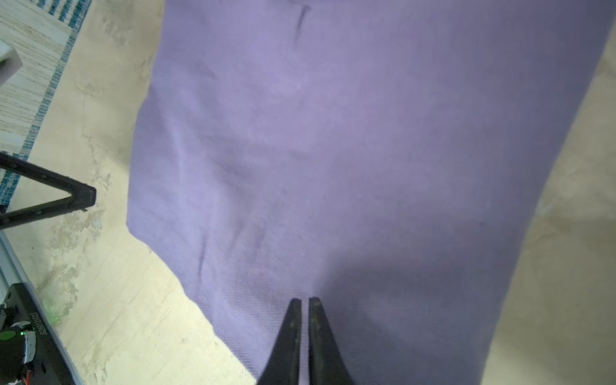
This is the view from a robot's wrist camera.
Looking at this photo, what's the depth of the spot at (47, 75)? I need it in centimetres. Approx. 42.6 centimetres
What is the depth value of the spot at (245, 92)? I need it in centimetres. Approx. 15.6 centimetres
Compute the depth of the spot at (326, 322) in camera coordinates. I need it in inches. Approx. 3.1 inches
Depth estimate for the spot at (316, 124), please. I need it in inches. Approx. 5.2 inches
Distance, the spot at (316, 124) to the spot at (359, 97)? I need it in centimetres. Approx. 2.8 centimetres
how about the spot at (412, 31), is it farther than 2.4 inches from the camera Yes
